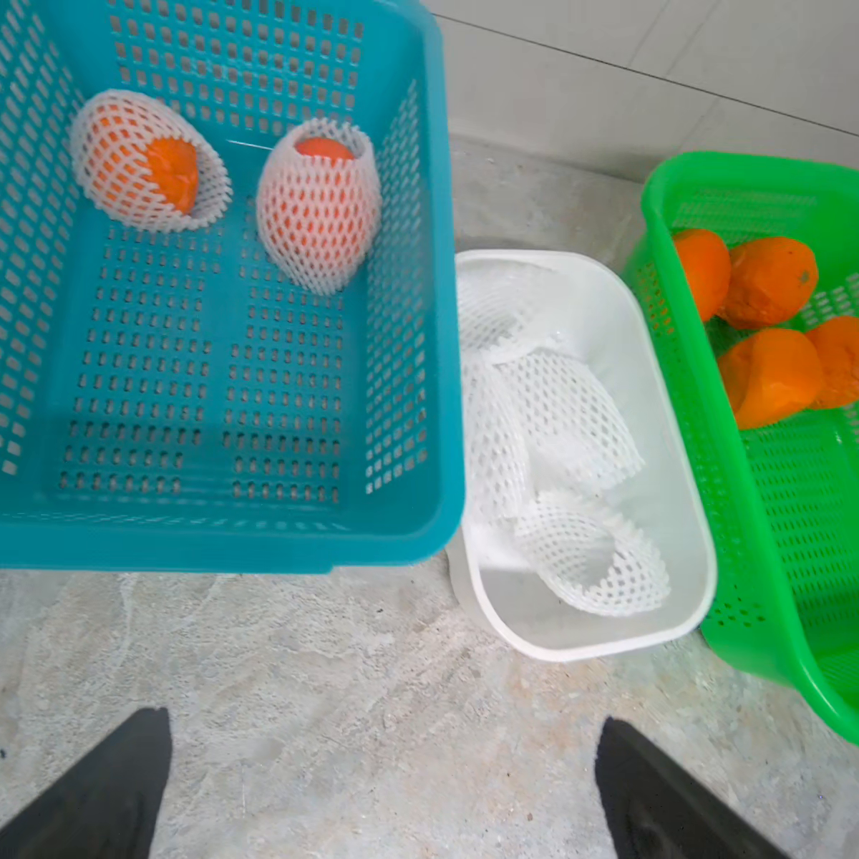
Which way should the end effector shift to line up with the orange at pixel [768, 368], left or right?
It's right for the orange at pixel [768, 368].

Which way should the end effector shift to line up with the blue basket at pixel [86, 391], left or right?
It's left for the blue basket at pixel [86, 391].

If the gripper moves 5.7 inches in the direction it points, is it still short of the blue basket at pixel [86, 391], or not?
Yes

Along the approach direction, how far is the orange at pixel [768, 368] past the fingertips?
The orange at pixel [768, 368]: 0.28 metres.

